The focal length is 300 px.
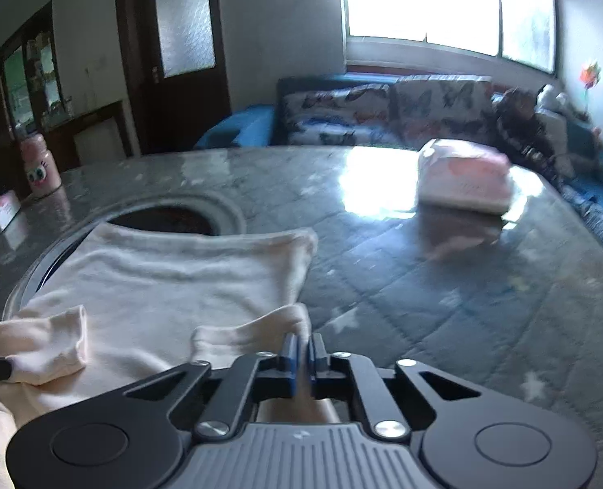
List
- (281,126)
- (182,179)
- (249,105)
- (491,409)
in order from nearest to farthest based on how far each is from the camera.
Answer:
(491,409), (182,179), (281,126), (249,105)

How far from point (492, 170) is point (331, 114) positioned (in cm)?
140.5

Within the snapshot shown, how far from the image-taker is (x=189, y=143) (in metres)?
2.235

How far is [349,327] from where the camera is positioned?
197 mm

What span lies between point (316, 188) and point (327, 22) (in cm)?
173.2

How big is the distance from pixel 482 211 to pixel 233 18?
1981 mm

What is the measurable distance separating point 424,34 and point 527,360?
8.925 ft

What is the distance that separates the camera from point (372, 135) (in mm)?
1468

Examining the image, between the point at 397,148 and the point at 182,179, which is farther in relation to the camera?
the point at 397,148

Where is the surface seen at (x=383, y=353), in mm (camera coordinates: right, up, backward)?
(52, -68, -177)

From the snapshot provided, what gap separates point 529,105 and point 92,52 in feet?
10.209

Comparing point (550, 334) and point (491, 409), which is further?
point (550, 334)

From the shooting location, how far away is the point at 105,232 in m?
0.319

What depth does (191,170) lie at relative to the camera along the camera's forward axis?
478mm

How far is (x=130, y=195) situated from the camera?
1.395 feet

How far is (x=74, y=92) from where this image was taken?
1833 millimetres

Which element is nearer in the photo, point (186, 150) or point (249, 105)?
point (249, 105)

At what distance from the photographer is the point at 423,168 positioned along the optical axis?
32.9 centimetres

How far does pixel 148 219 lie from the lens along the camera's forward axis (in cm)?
35.1

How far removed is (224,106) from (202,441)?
216.5cm

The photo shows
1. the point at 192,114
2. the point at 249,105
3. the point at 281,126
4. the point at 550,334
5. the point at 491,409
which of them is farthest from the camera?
the point at 192,114

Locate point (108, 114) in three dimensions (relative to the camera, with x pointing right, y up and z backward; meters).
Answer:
(-1.462, 1.032, -1.815)

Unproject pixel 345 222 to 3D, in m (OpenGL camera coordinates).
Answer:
(0.045, 0.023, -0.310)
